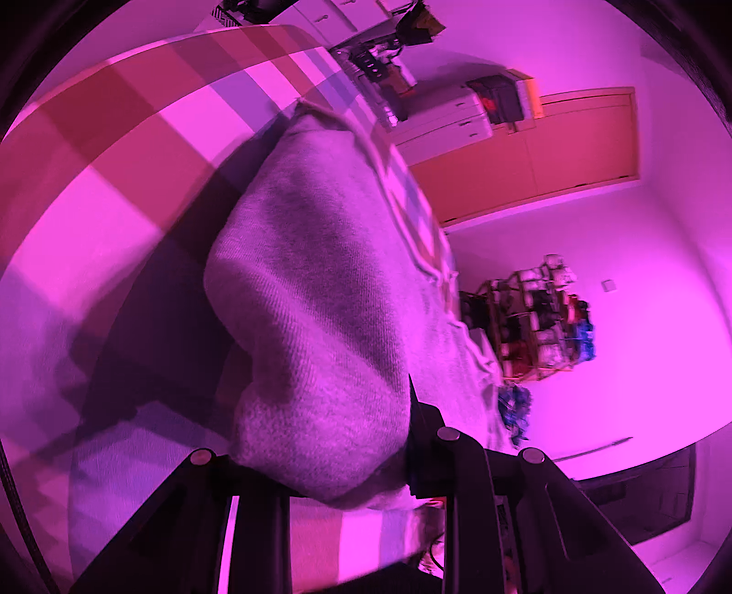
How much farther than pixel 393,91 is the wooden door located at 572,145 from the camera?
463 millimeters
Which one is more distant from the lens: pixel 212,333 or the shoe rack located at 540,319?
the shoe rack located at 540,319
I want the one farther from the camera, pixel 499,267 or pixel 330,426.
pixel 499,267
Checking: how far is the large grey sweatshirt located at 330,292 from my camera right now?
101 millimeters
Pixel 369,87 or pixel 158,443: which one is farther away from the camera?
pixel 369,87
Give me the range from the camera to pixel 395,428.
85 millimeters
